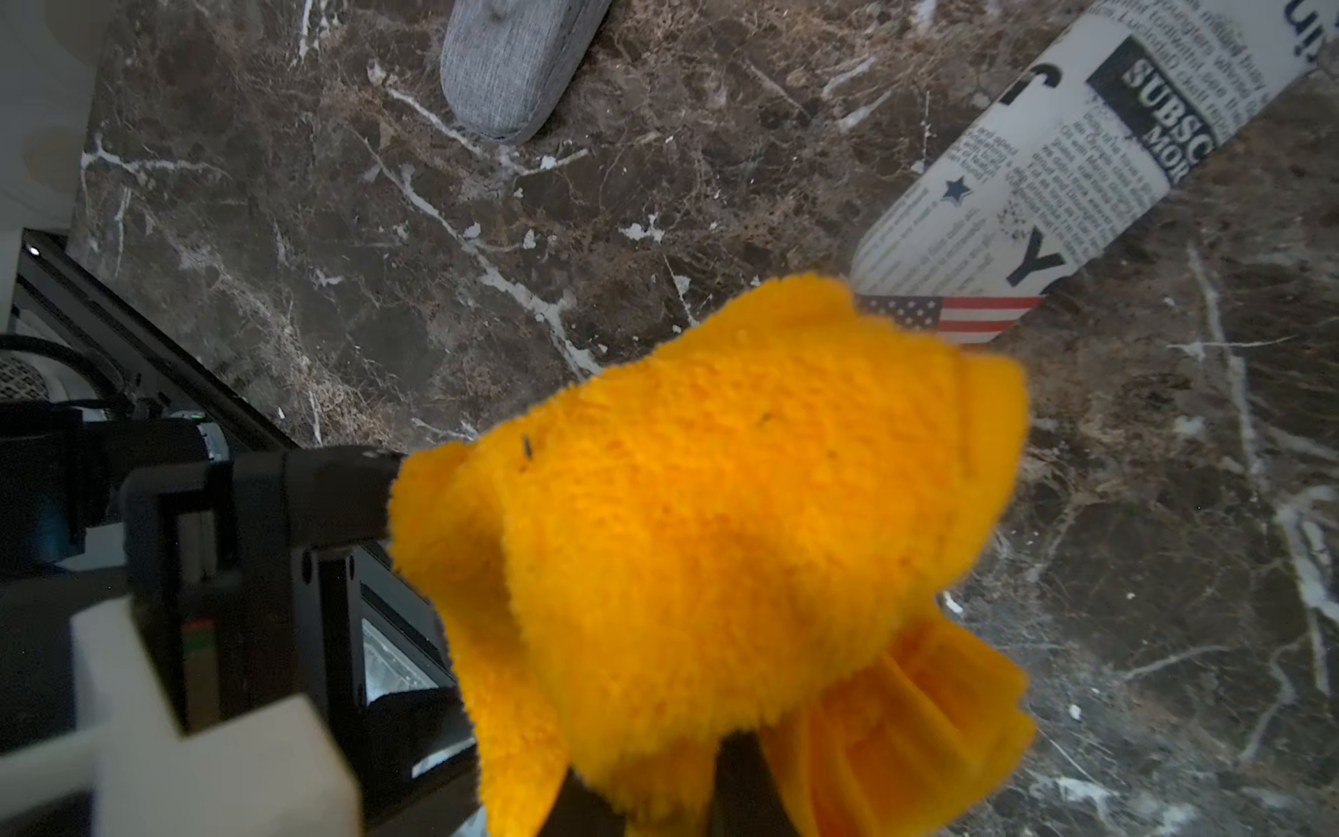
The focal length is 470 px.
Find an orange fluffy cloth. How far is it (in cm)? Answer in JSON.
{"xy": [681, 556], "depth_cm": 6.5}
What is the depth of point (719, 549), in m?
0.07
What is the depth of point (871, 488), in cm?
6.7
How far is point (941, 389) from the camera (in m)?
0.07
